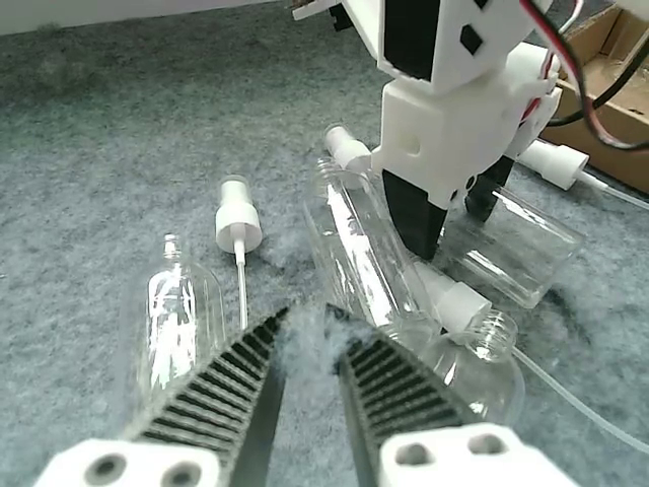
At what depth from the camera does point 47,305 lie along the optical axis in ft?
0.699

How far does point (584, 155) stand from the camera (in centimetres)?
26.5

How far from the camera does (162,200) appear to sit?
0.258 metres

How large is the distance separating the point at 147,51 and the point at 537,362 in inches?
13.44

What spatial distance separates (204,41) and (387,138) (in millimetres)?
254

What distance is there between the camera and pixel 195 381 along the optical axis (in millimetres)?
98

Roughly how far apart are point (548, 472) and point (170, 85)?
33.0cm

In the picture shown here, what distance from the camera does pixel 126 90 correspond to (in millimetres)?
322

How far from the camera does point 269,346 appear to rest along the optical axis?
0.113 m

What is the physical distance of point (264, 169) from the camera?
0.277 m

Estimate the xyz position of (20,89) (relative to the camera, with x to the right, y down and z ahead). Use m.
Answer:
(-0.210, -0.105, 0.317)

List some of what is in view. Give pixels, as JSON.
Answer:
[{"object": "small clear bottle", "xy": [177, 305]}, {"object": "long clear bottle", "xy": [355, 245]}, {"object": "bare-necked clear bottle", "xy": [477, 350]}]

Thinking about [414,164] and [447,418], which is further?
[414,164]

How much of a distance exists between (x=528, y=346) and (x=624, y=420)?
0.151ft

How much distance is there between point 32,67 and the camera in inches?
13.16

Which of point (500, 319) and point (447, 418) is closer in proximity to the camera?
point (447, 418)

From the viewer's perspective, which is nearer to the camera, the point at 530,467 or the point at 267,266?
the point at 530,467

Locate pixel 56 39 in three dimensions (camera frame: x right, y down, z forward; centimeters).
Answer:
(-21.1, -15.9, 36.0)
